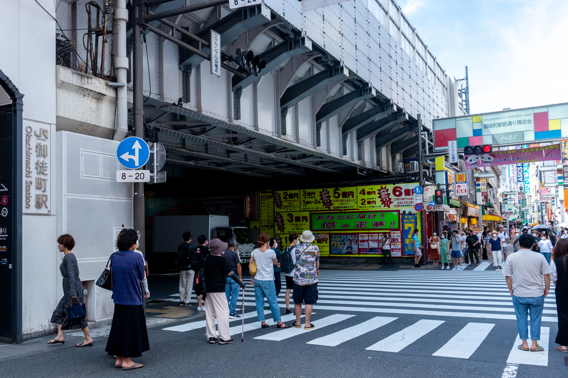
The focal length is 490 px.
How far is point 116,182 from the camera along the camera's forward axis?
9.75m

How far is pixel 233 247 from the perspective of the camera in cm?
965

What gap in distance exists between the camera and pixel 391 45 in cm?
2200

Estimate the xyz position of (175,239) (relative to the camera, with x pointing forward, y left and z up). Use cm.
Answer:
(2651, 591, -275)

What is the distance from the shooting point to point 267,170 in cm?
2541

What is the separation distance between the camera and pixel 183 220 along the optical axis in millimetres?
26059

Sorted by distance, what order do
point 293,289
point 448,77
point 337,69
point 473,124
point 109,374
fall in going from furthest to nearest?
point 448,77
point 473,124
point 337,69
point 293,289
point 109,374

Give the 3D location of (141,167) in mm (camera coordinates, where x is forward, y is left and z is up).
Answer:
(9511, 2781, 414)

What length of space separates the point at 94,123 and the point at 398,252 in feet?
65.7

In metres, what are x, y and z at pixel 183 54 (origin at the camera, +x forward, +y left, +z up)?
(12.17, 2.52, 3.37)

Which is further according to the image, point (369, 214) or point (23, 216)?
point (369, 214)

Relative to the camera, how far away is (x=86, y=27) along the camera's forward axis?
9952 millimetres

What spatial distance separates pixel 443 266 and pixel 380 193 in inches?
223

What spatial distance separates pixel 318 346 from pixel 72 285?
12.4ft

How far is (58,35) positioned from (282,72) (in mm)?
8039

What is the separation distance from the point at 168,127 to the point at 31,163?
550cm

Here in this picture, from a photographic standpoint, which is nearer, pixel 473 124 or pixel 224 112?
pixel 224 112

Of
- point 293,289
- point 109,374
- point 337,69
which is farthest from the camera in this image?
point 337,69

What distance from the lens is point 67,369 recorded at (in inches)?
244

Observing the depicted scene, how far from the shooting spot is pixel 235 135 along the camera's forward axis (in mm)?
15597

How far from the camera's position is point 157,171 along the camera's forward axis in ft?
31.3

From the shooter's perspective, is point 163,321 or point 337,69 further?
point 337,69

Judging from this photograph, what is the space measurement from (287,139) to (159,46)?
6037 mm
